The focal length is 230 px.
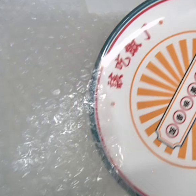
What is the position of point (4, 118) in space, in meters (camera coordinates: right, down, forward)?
(-0.081, 0.019, 0.236)

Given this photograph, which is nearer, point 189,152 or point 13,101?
point 189,152

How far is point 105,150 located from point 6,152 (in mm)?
84

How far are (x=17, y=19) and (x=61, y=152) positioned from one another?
0.549ft

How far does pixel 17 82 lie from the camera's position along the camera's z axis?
25.8cm

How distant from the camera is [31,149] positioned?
8.74 inches

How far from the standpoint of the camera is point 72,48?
0.950 ft

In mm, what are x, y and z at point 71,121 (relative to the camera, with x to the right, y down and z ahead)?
(-24, 23, 238)

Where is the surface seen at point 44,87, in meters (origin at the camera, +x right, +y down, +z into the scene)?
(-0.051, -0.008, 0.257)

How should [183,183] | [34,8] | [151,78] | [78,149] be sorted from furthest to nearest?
[34,8] > [78,149] > [151,78] > [183,183]

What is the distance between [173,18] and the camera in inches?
7.66

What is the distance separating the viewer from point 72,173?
8.32 inches

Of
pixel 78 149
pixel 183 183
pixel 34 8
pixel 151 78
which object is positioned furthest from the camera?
pixel 34 8

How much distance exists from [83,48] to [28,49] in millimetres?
58

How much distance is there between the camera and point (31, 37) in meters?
0.293

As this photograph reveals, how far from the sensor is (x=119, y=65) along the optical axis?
20.9 centimetres

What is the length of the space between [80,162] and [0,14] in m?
0.193

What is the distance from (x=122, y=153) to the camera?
20.2 cm

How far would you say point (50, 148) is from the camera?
223mm

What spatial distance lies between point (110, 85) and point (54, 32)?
0.411ft

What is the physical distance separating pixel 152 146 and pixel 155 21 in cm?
10.3

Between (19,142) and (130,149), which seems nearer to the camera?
(130,149)

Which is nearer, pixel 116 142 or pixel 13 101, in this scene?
pixel 116 142
